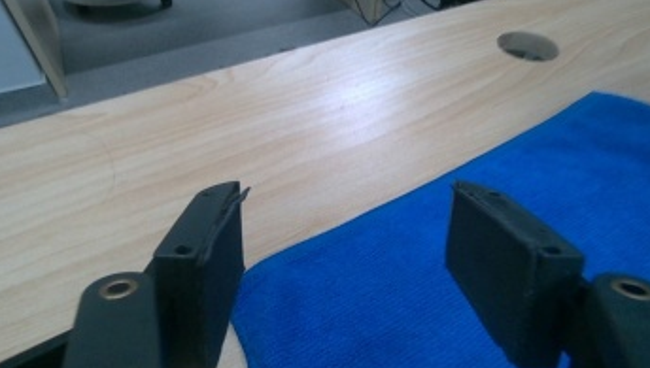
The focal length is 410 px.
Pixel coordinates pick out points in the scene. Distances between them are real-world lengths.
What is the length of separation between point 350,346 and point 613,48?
34.4cm

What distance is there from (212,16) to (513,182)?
1622 mm

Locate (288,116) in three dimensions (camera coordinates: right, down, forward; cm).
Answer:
(-2.6, -4.7, 28.2)

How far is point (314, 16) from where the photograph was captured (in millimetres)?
1641

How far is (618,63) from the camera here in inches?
13.36

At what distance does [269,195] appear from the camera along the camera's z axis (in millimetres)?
233

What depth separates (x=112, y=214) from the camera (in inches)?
8.66

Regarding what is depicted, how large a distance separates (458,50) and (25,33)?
122.7 centimetres

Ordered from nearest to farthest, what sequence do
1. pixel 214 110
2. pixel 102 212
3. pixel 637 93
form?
pixel 102 212 → pixel 214 110 → pixel 637 93

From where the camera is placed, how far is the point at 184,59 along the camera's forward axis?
4.590ft

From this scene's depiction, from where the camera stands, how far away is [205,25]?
1564 mm

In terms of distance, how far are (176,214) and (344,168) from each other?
3.96 inches

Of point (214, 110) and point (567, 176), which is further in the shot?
point (214, 110)

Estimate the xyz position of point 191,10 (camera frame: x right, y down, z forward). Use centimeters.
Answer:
(-54.2, -70.5, 163.8)

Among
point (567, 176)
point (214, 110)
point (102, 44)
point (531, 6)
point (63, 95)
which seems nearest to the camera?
point (567, 176)

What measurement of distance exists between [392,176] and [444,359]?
0.108 m

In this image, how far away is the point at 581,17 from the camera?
39.3 centimetres

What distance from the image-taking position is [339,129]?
274 mm

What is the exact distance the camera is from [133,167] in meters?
0.245

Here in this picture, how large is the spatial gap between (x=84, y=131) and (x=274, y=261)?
0.169m

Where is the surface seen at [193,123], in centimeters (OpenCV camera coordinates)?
(-8.9, -4.1, 27.4)

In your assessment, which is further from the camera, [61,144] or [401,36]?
[401,36]

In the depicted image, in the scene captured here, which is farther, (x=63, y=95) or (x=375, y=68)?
(x=63, y=95)
